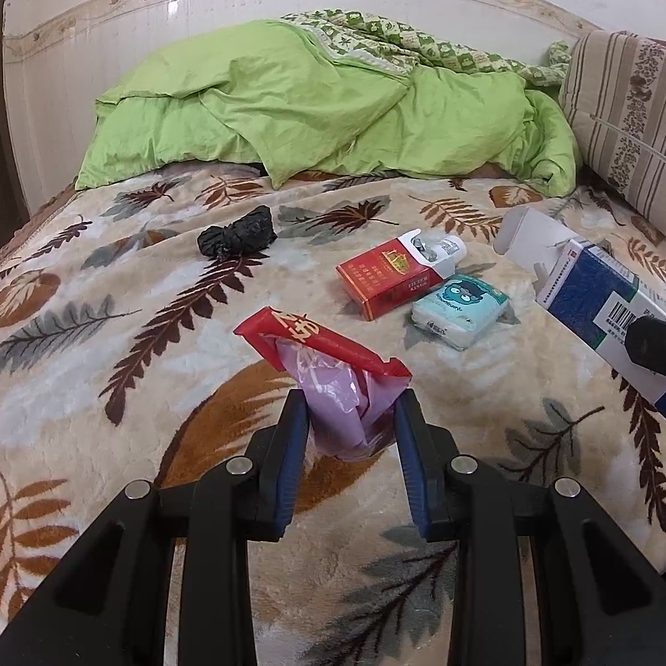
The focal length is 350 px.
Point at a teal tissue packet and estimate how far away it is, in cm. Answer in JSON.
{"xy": [461, 310], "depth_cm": 25.7}
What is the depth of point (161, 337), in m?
0.238
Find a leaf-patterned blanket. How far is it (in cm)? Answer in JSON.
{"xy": [129, 329], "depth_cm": 24.0}
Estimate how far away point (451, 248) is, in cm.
31.7
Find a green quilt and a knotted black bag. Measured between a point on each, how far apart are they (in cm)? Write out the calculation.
Green quilt: pixel (326, 110), depth ≈ 51.3 cm
Knotted black bag: pixel (239, 240), depth ≈ 32.2 cm
Gap across the image ≈ 27.5 cm
Depth gap = 51.3 − 32.2 = 19.1 cm
Distance = √(gap across the image² + depth gap²) = √(27.5² + 19.1²) = 33.5 cm
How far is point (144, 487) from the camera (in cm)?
6.4
